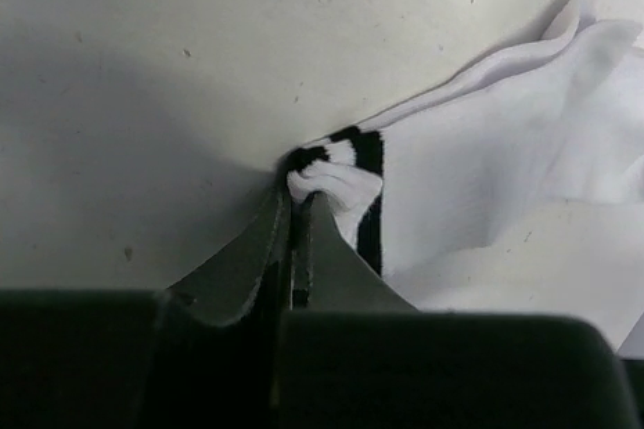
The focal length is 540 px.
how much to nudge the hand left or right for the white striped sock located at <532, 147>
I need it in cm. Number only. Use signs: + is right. 9.2
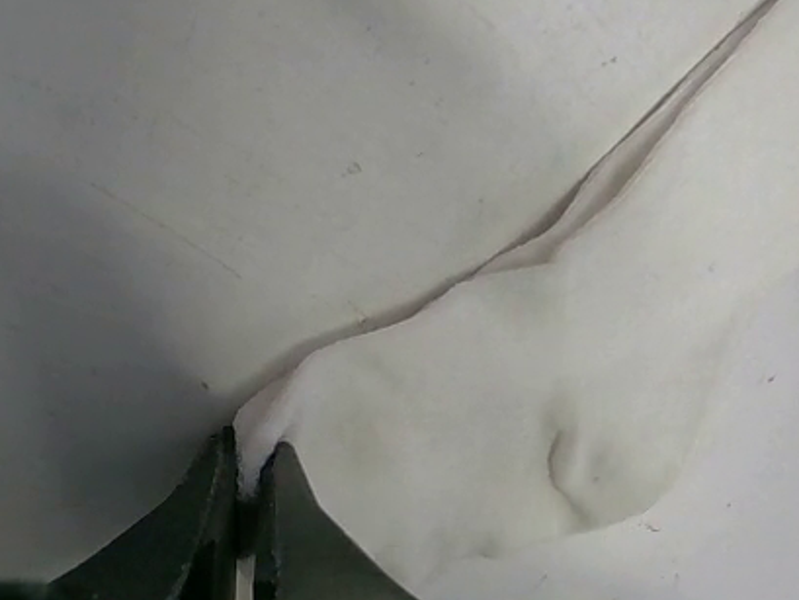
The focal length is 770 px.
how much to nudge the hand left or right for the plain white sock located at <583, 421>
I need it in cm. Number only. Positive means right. 8.4
